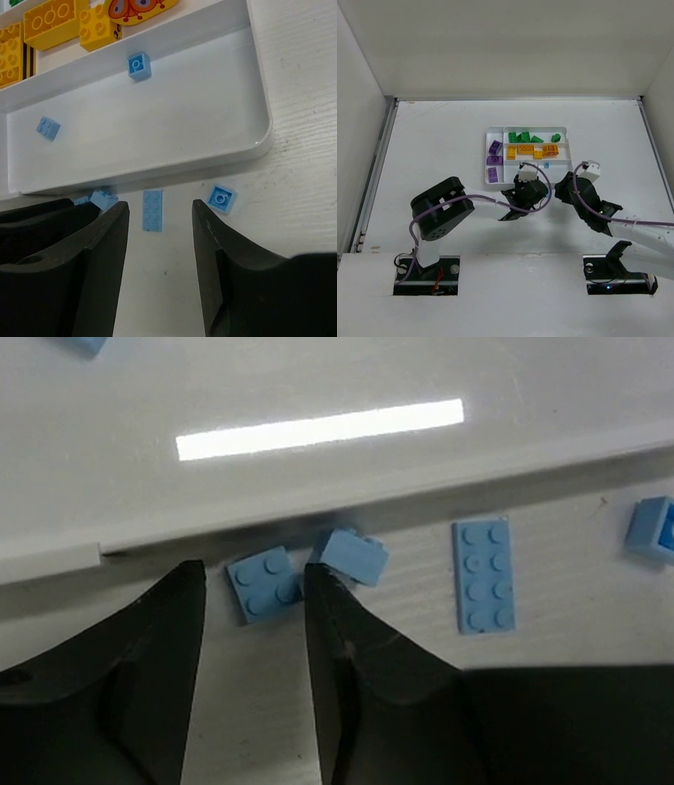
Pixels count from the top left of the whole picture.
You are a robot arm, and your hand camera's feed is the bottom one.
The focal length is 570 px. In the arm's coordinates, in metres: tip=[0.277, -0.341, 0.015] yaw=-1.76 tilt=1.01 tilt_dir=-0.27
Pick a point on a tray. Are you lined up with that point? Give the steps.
Tray: at (251, 345)
Where the gripper would land if it went straight down: (261, 574)
Gap right in the image ≈ -0.002 m
Gap up in the image ≈ 0.063 m
Image right, in the arm's axes = (cos(yaw), sin(yaw)) = (cos(-1.76), sin(-1.76)) = (-0.188, -0.982)
Image up, in the arm's axes = (-sin(yaw), cos(yaw)) = (0.982, -0.188)
Move = gap right * image right + gap up * image up = -0.002 * (-0.188, -0.982) + 0.063 * (0.982, -0.188) = (0.062, -0.010) m
Goal = tip + move = (0.277, -0.341) + (0.062, -0.010) = (0.339, -0.351) m
Distance to move = sqrt(0.062^2 + (-0.010)^2) = 0.063 m
Lined up (within 0.02 m)? 0.063 >= 0.02, so no
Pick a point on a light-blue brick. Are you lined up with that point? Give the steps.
Light-blue brick: at (263, 585)
Where the gripper would land if it went straight down: (261, 574)
Gap right in the image ≈ 0.001 m
Gap up in the image ≈ -0.003 m
Image right, in the arm's axes = (cos(yaw), sin(yaw)) = (cos(-1.76), sin(-1.76)) = (-0.188, -0.982)
Image up, in the arm's axes = (-sin(yaw), cos(yaw)) = (0.982, -0.188)
Move = gap right * image right + gap up * image up = 0.001 * (-0.188, -0.982) + (-0.003) * (0.982, -0.188) = (-0.003, 0.000) m
Goal = tip + move = (0.277, -0.341) + (-0.003, 0.000) = (0.274, -0.341) m
Distance to move = sqrt((-0.003)^2 + 0.000^2) = 0.003 m
Lined up (within 0.02 m)? 0.003 < 0.02, so yes
